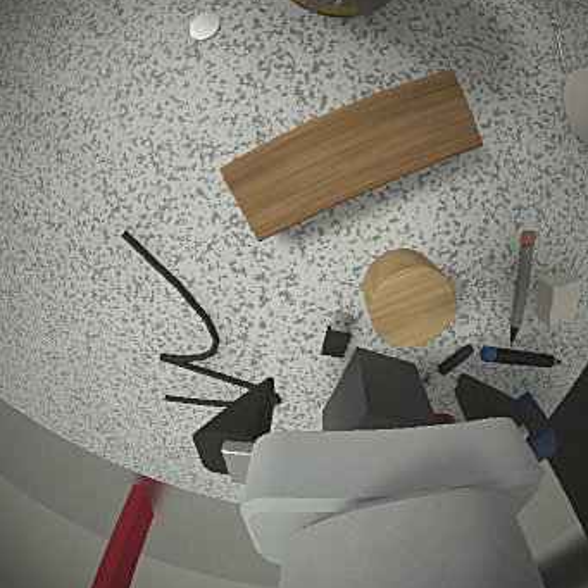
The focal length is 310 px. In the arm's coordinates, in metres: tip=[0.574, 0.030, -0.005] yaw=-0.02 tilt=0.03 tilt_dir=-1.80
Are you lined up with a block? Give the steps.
Block: pixel (378, 395)
Going straight down, the gripper lands at: (358, 325)
Error right in the picture ≈ 0.008 m
Error up in the picture ≈ -0.019 m
Picture right, in the arm's axes = (cos(yaw), sin(yaw)) = (cos(-0.02), sin(-0.02)) = (1.000, -0.020)
Picture up, in the arm's axes = (-sin(yaw), cos(yaw)) = (0.020, 1.000)
Move = error right × picture right + error up × picture up = 0.008 × (1.000, -0.020) + (-0.019) × (0.020, 1.000) = (0.008, -0.019) m
Goal = tip + move = (0.574, 0.030) + (0.008, -0.019) = (0.582, 0.011) m
Distance to move = √(0.008² + (-0.019)²) = 0.021 m
Lined up (within 0.02 m)? 0.021 ≥ 0.02, so no
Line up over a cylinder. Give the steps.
Cylinder: pixel (407, 299)
Going straight down, the gripper lands at: (358, 325)
Error right in the picture ≈ 0.020 m
Error up in the picture ≈ 0.034 m
Picture right, in the arm's axes = (cos(yaw), sin(yaw)) = (cos(-0.02), sin(-0.02)) = (1.000, -0.020)
Picture up, in the arm's axes = (-sin(yaw), cos(yaw)) = (0.020, 1.000)
Move = error right × picture right + error up × picture up = 0.020 × (1.000, -0.020) + 0.034 × (0.020, 1.000) = (0.021, 0.034) m
Goal = tip + move = (0.574, 0.030) + (0.021, 0.034) = (0.595, 0.064) m
Distance to move = √(0.021² + 0.034²) = 0.040 m
Lined up before the move (within 0.02 m)? 0.040 ≥ 0.02, so no
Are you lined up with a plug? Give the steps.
Plug: pixel (449, 364)
Going straight down, the gripper lands at: (358, 325)
Error right in the picture ≈ 0.068 m
Error up in the picture ≈ -0.029 m
Picture right, in the arm's axes = (cos(yaw), sin(yaw)) = (cos(-0.02), sin(-0.02)) = (1.000, -0.020)
Picture up, in the arm's axes = (-sin(yaw), cos(yaw)) = (0.020, 1.000)
Move = error right × picture right + error up × picture up = 0.068 × (1.000, -0.020) + (-0.029) × (0.020, 1.000) = (0.067, -0.030) m
Goal = tip + move = (0.574, 0.030) + (0.067, -0.030) = (0.641, 0.000) m
Distance to move = √(0.067² + (-0.030)²) = 0.073 m
Lined up (within 0.02 m)? 0.073 ≥ 0.02, so no
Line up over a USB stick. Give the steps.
USB stick: pixel (338, 335)
Going straight down, the gripper lands at: (358, 325)
Error right in the picture ≈ -0.012 m
Error up in the picture ≈ -0.003 m
Picture right, in the arm's axes = (cos(yaw), sin(yaw)) = (cos(-0.02), sin(-0.02)) = (1.000, -0.020)
Picture up, in the arm's axes = (-sin(yaw), cos(yaw)) = (0.020, 1.000)
Move = error right × picture right + error up × picture up = -0.012 × (1.000, -0.020) + (-0.003) × (0.020, 1.000) = (-0.012, -0.003) m
Goal = tip + move = (0.574, 0.030) + (-0.012, -0.003) = (0.562, 0.027) m
Distance to move = √((-0.012)² + (-0.003)²) = 0.012 m
Lined up before the move (within 0.02 m)? 0.012 < 0.02, so yes
